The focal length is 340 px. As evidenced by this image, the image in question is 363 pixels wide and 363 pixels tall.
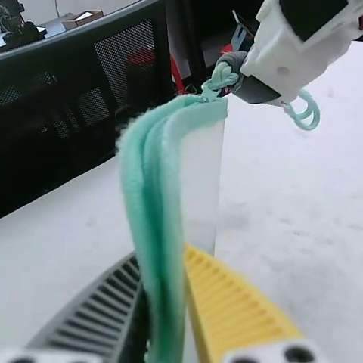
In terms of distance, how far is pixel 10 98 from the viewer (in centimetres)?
51.1

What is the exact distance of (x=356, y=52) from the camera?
2.124ft

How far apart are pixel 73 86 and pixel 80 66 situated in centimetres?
3.8

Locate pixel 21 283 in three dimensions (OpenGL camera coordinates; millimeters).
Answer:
(-177, -113, -384)

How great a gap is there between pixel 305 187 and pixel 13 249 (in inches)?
14.30

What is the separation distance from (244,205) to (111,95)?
349 millimetres

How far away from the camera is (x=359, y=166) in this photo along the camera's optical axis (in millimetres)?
400

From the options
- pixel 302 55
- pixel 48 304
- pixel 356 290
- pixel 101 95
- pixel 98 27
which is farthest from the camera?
pixel 101 95

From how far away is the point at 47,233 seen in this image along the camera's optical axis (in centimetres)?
44.1

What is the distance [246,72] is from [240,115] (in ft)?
1.146

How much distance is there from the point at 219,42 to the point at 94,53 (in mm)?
1733

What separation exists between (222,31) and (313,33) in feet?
6.761

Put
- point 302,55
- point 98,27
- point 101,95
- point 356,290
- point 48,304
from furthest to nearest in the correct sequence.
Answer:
point 101,95, point 98,27, point 48,304, point 356,290, point 302,55

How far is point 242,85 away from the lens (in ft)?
0.755

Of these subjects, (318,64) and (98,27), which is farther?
(98,27)

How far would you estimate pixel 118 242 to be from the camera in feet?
1.306

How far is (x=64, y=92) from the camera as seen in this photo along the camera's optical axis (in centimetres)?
55.4

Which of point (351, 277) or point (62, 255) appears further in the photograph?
point (62, 255)

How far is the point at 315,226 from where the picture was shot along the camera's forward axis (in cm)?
34.8

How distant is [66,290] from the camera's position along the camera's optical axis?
1.186ft

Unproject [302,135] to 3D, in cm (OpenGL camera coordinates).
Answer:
(16.9, 6.4, -47.6)

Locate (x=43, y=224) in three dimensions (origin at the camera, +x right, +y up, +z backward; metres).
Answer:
(-0.182, -0.056, -0.456)

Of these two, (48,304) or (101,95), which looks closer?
(48,304)
